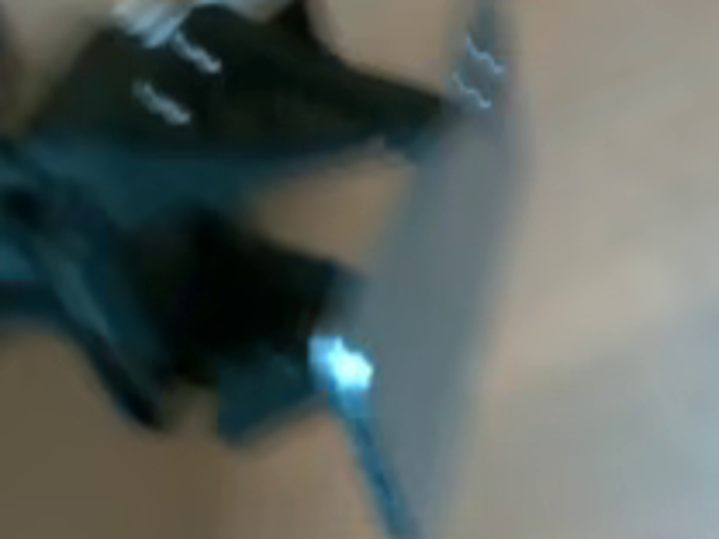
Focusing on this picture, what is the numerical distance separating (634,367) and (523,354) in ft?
0.34

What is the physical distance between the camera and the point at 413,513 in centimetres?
23.9

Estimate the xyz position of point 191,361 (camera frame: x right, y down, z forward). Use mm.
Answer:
(-45, 26, 330)

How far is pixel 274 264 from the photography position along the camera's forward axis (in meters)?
0.35

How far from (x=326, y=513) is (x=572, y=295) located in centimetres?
29.6

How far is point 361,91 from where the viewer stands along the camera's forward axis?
0.884ft

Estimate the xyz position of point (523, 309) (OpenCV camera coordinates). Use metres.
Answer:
(0.092, 0.022, 0.616)

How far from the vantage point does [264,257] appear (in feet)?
1.14

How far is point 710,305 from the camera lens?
466 millimetres

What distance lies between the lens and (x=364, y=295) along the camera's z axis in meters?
0.23

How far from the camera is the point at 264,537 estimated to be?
2.933 feet

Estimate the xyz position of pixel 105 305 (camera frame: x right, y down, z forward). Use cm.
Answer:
(-6.2, 0.9, 29.4)

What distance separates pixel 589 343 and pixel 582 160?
113mm

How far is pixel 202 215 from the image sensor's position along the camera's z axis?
325mm

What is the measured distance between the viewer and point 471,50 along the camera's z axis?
288 millimetres
